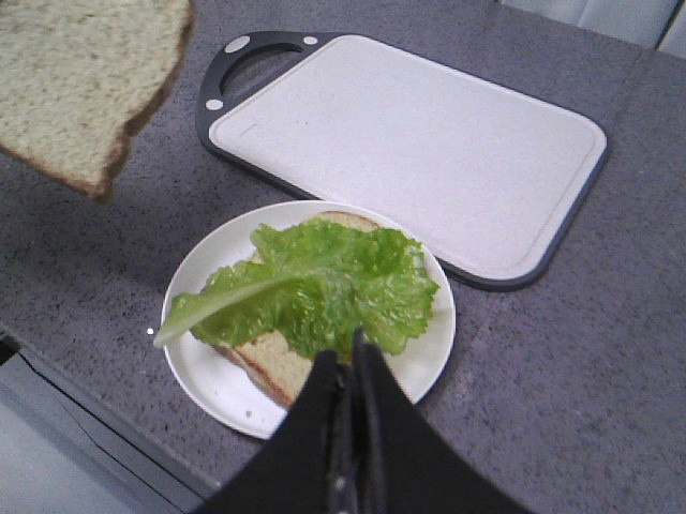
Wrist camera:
1. is point [29, 483] closer than 64 centimeters to the camera
No
2. what is distance of point [218, 280] to the camera
The depth is 32.4 centimeters.
3. Is point [591, 482] nearer than 20 centimeters to the camera or not?
No
4. Camera distance of point [374, 383]?
Around 9.5 centimeters.
5. Tell me the distance from the viewpoint to point [283, 256].
About 33.7 centimeters from the camera.
